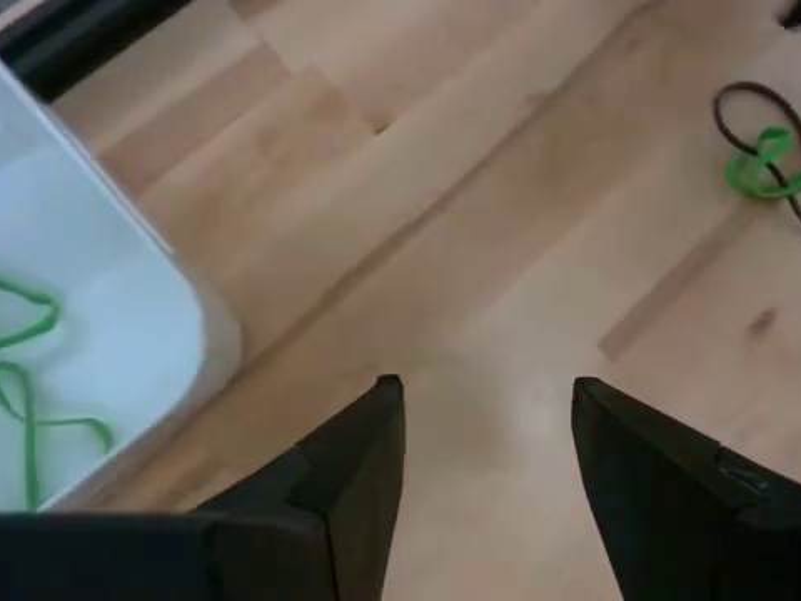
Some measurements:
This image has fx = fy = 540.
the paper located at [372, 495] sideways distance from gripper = Not in frame.
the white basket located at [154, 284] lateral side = Left.
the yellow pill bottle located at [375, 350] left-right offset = Not in this picture.
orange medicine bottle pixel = Not in frame.
